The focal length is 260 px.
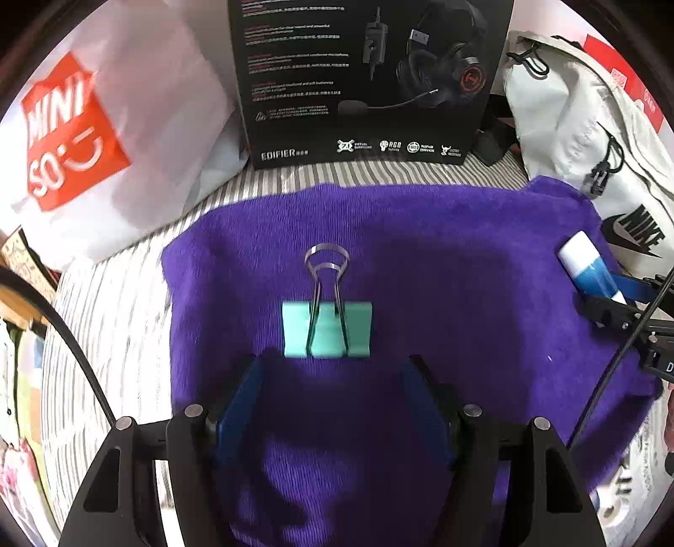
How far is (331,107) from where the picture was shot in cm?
16.2

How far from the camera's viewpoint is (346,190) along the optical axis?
13.8 centimetres

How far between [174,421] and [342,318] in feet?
0.269

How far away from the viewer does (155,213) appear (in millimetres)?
150

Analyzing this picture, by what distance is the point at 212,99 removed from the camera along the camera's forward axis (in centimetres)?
12.8

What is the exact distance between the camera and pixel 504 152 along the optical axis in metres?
0.232

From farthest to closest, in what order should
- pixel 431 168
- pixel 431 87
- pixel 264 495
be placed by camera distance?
pixel 431 168 > pixel 431 87 > pixel 264 495

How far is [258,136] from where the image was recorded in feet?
0.572

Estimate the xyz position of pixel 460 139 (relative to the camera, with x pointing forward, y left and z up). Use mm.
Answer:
(193, -122, 147)

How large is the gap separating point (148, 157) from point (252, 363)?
0.133 meters

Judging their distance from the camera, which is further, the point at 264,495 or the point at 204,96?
the point at 204,96

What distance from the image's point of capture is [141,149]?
9.9cm

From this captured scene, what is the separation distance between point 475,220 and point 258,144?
17.8cm

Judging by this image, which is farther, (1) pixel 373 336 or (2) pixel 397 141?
(2) pixel 397 141

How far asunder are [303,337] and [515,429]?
0.098 metres

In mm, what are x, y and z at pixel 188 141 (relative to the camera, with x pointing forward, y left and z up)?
(132, 97, 102)

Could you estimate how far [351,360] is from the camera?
0.410ft

